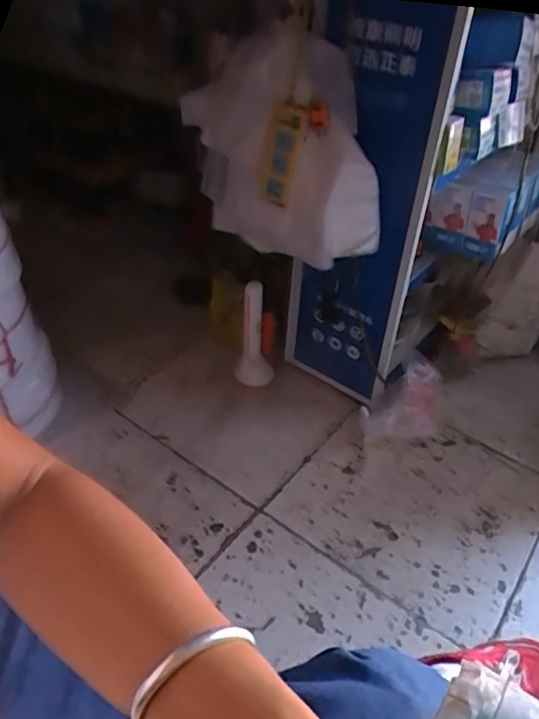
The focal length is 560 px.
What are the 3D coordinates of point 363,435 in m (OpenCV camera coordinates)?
(0.221, 0.178, 1.315)

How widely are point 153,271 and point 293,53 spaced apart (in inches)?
34.65

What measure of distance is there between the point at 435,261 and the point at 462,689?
1108 mm

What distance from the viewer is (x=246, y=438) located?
4.303 ft

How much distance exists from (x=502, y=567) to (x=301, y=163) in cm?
87.7

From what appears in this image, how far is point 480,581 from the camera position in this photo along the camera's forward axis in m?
1.096

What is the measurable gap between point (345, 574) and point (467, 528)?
11.56 inches

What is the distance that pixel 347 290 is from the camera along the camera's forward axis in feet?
4.094

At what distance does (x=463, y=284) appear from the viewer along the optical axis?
144.2 cm

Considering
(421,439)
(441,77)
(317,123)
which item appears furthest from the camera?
(421,439)

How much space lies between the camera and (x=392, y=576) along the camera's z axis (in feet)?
3.607

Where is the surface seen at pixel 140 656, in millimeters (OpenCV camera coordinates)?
(-62, 142, 269)

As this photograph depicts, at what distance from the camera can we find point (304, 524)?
117.5cm

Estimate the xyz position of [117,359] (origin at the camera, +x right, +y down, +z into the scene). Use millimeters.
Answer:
(-404, -1, 1492)

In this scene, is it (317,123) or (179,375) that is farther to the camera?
(179,375)

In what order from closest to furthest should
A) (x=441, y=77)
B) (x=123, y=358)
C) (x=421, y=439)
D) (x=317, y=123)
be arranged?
(x=317, y=123)
(x=441, y=77)
(x=421, y=439)
(x=123, y=358)

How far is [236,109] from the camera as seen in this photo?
108.5 cm

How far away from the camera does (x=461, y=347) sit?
1.493m

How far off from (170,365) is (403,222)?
2.219 feet

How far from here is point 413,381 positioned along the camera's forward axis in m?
1.247

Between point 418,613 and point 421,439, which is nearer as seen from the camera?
point 418,613

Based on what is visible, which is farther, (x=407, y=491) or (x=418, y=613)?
(x=407, y=491)

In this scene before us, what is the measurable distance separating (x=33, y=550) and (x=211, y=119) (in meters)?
1.018
